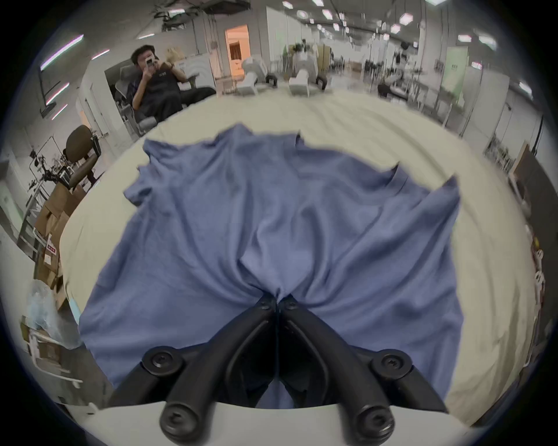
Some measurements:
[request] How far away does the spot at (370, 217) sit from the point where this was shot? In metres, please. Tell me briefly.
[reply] The z-distance from the camera to the spot at (370, 217) is 0.156 m.
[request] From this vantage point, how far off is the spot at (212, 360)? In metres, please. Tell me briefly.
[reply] From the lens, the spot at (212, 360) is about 0.044 m away.
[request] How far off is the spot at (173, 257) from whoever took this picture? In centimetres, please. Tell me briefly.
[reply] From the lens, the spot at (173, 257) is about 14.3 cm away.
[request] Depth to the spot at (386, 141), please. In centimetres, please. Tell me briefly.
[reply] The z-distance from the camera to the spot at (386, 141) is 27.8 cm.
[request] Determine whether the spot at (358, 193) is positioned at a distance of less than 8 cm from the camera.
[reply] no
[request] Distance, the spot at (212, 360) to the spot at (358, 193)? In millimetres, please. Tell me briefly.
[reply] From the spot at (212, 360) to the spot at (358, 193) it is 199 mm.
